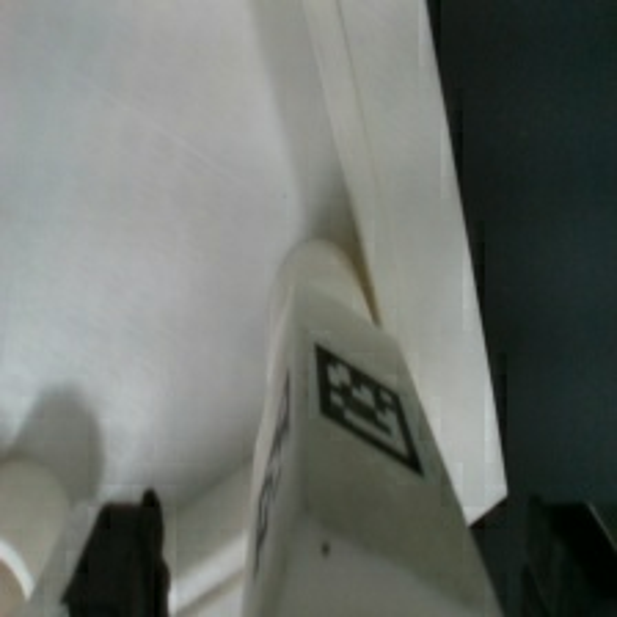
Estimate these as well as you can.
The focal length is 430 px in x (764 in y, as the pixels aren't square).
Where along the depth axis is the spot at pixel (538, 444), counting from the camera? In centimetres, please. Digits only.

17.3

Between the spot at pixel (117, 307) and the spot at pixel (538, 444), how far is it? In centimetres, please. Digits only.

16.2

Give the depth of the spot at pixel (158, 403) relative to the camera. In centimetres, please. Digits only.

15.9

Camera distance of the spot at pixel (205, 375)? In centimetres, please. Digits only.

15.8

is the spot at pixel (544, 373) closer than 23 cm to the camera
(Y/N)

Y

